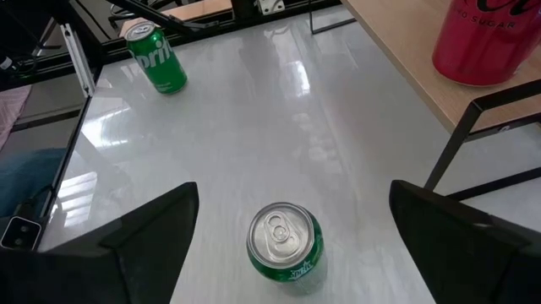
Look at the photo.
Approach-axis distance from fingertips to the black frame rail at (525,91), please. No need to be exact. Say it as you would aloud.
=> nine centimetres
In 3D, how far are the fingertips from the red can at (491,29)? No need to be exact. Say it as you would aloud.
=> twenty centimetres
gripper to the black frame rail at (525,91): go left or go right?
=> right
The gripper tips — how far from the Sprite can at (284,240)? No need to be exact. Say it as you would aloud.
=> twelve centimetres
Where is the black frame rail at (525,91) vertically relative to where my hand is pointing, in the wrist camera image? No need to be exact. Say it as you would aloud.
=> three centimetres up
